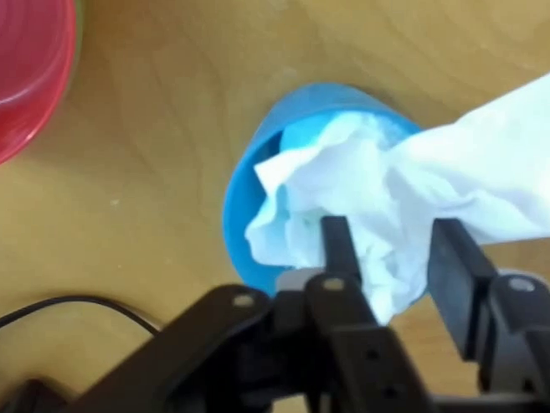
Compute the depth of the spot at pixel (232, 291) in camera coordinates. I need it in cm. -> 12.1 centimetres
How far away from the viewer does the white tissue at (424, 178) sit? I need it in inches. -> 6.8 inches
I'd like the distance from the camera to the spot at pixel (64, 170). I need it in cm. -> 27.4 centimetres
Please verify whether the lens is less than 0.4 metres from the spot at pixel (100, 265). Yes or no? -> Yes
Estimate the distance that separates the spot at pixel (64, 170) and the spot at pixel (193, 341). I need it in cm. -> 18.8 centimetres
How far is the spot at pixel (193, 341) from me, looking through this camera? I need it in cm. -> 10.8 centimetres
